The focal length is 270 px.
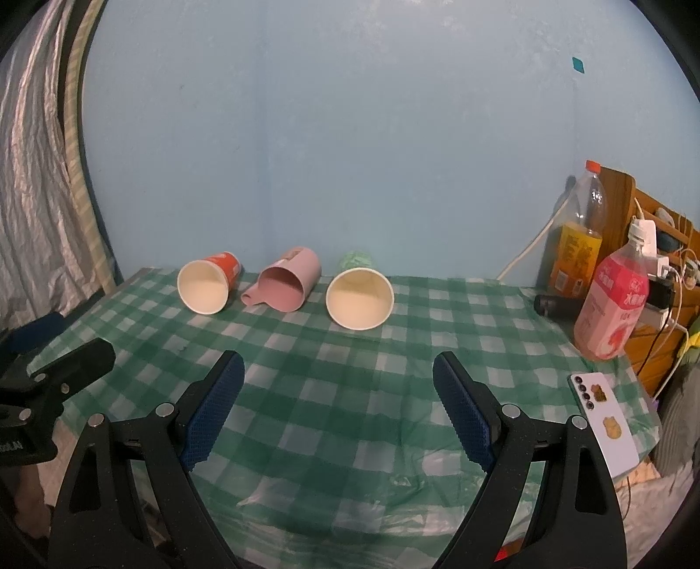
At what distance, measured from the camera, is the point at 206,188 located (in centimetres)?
43.9

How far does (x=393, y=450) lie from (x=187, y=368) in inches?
9.77

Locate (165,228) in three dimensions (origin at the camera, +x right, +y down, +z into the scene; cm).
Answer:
(-37.7, -12.3, 48.8)

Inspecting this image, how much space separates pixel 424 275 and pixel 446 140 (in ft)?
0.78

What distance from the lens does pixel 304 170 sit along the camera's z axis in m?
0.41

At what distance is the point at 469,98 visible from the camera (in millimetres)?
309

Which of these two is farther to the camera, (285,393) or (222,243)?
(222,243)

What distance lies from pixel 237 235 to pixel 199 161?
0.542 ft

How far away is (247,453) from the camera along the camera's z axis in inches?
7.65

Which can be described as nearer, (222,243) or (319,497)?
(319,497)

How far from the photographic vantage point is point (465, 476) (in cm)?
16.7

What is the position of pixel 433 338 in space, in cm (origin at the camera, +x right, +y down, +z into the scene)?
(12.2, 7.0, 33.3)

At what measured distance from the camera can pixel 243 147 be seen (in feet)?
1.30

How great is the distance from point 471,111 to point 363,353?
1.293 ft

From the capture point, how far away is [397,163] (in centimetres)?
38.4

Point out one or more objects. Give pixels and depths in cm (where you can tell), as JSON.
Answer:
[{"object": "phone", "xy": [606, 425]}, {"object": "green paper cup", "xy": [360, 299], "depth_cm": 39.0}]

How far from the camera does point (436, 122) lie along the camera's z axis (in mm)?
341

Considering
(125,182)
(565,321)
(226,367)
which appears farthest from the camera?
(125,182)
